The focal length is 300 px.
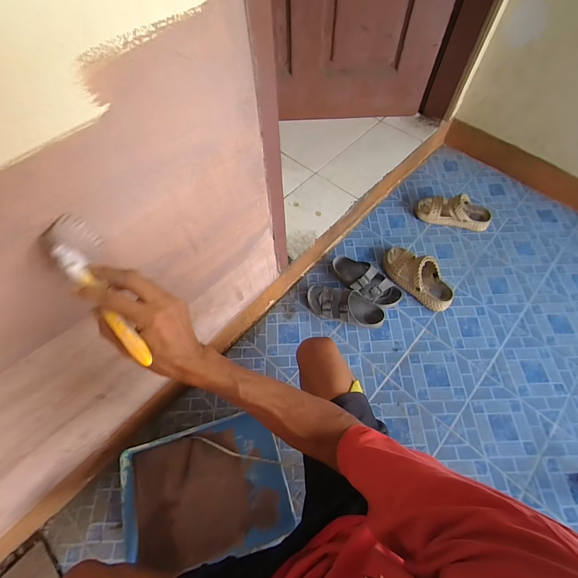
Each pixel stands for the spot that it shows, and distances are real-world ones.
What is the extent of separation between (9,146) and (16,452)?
52.0cm

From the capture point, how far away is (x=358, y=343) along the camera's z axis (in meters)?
0.913

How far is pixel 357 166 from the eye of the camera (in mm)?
1097

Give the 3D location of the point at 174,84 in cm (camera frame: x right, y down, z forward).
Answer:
(-13.1, -23.4, 34.0)

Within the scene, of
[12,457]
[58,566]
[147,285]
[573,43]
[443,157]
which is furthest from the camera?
[443,157]

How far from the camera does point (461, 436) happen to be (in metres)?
0.805

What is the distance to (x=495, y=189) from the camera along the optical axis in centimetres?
119.6

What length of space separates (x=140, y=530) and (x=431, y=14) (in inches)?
65.87

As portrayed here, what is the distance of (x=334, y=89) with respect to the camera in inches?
44.93

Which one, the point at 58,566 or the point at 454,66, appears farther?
the point at 454,66

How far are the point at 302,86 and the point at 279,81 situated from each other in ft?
0.293

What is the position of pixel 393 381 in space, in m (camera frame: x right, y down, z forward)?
(0.302, 0.269, 0.865)

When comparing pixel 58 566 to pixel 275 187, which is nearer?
pixel 275 187

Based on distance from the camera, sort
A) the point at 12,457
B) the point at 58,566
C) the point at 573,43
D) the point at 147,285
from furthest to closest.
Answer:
the point at 573,43 → the point at 58,566 → the point at 12,457 → the point at 147,285

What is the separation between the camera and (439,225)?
111.0 centimetres

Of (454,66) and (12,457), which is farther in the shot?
(454,66)

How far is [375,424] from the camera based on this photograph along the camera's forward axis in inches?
24.20

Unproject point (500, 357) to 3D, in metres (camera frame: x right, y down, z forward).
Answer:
(0.637, 0.208, 0.900)

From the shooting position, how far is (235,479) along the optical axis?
73.2 centimetres

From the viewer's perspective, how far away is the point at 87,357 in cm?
49.1

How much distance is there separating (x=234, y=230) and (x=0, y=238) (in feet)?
1.163

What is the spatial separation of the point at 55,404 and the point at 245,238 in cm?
45.3

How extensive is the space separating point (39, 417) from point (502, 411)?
1.073 meters
